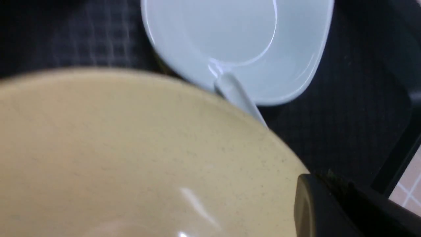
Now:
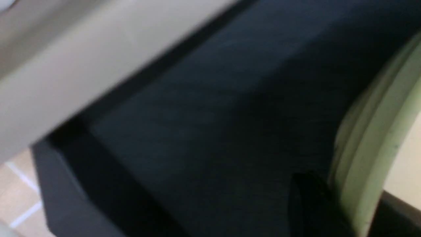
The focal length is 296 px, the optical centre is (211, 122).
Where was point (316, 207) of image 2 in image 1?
on the gripper
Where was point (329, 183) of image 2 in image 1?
on the gripper
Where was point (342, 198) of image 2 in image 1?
on the gripper
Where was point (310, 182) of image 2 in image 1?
on the gripper
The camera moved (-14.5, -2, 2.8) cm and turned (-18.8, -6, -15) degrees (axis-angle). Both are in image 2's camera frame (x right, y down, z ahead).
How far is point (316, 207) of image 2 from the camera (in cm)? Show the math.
Same point in image 1: it moves with the camera, so can't triangulate
Depth by eye: about 9.5 cm
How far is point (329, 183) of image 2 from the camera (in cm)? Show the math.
Same point in image 1: it moves with the camera, so can't triangulate
Depth by eye: about 10.8 cm
